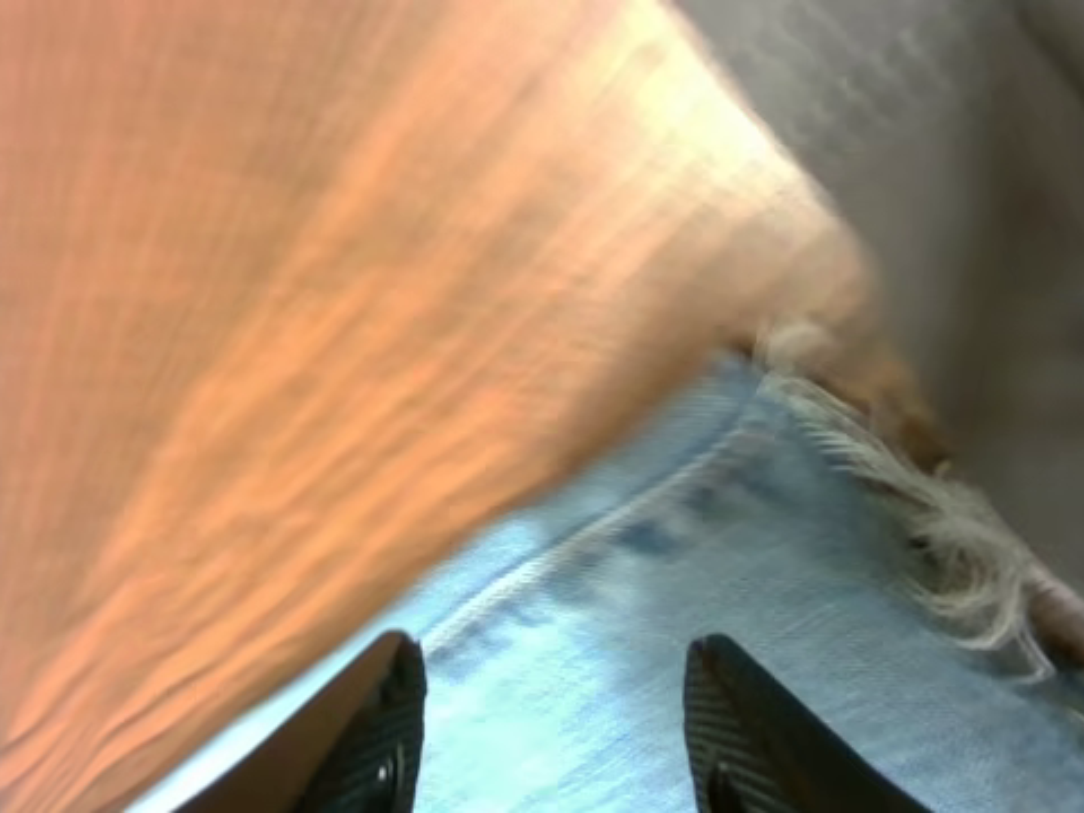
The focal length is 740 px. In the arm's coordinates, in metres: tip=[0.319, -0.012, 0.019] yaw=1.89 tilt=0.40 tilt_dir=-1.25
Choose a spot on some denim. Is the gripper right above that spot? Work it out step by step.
Denim: at (739, 590)
Spot straight below the gripper: (631, 533)
Offset right in the picture ≈ 0.018 m
Offset up in the picture ≈ -0.006 m
Picture right, in the arm's axes = (cos(yaw), sin(yaw)) = (cos(1.89), sin(1.89)) = (-0.314, 0.949)
Picture up, in the arm's axes = (-sin(yaw), cos(yaw)) = (-0.949, -0.314)
Move = offset right · picture right + offset up · picture up = 0.018 · (-0.314, 0.949) + (-0.006) · (-0.949, -0.314) = (0.000, 0.019) m
Goal = tip + move = (0.319, -0.012) + (0.000, 0.019) = (0.319, 0.007) m
Length of the move = √(0.000² + 0.019²) = 0.019 m
Lined up (within 0.02 m)? 0.019 < 0.02, so yes
